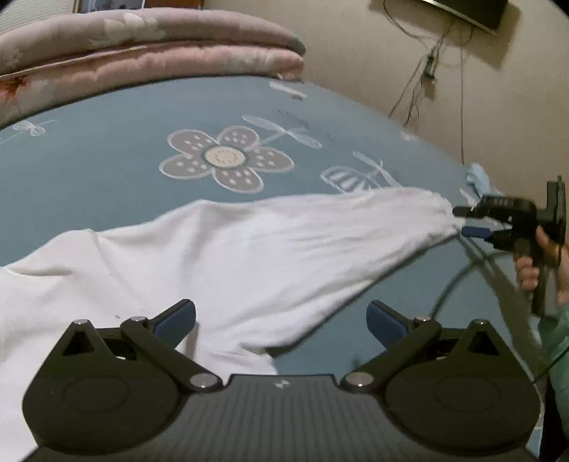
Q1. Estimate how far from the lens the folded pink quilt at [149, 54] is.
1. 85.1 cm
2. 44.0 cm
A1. 2

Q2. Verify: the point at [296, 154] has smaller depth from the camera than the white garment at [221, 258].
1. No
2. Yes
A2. 1

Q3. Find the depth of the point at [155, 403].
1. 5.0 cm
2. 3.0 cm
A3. 1

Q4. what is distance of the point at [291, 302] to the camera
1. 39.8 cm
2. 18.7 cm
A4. 2

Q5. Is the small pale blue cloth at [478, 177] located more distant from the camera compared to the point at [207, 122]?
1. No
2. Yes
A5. 2

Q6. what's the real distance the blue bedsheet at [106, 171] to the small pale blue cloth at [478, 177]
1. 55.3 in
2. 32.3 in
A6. 2

